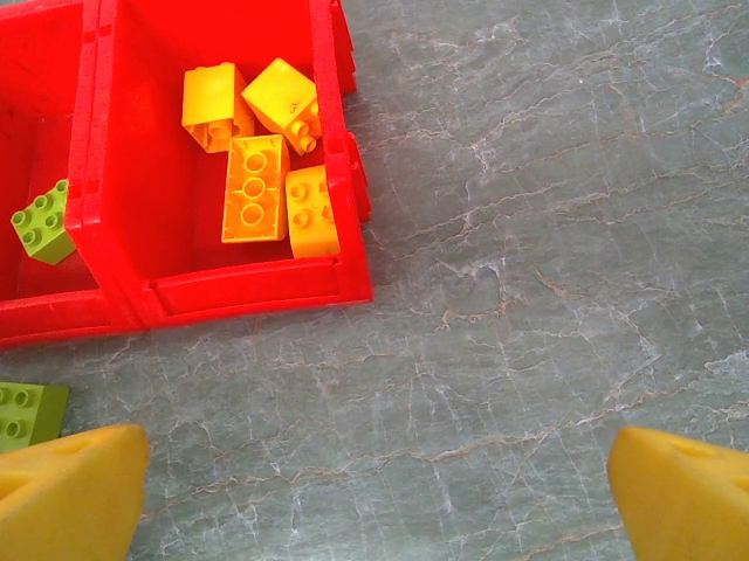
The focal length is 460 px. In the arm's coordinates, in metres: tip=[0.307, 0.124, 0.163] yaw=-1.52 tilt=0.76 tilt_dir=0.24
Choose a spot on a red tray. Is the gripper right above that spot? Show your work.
Red tray: pixel (234, 295)
Going straight down, the gripper lands at: (432, 426)
Error right in the image ≈ -0.092 m
Error up in the image ≈ 0.063 m
Image right, in the arm's axes = (cos(yaw), sin(yaw)) = (cos(-1.52), sin(-1.52)) = (0.051, -0.999)
Image up, in the arm's axes = (-sin(yaw), cos(yaw)) = (0.999, 0.051)
Move = error right × image right + error up × image up = -0.092 × (0.051, -0.999) + 0.063 × (0.999, 0.051) = (0.058, 0.095) m
New position = tip + move = (0.307, 0.124) + (0.058, 0.095) = (0.365, 0.219) m
Distance to move = √(0.058² + 0.095²) = 0.111 m
Lined up (within 0.02 m)? 0.111 ≥ 0.02, so no
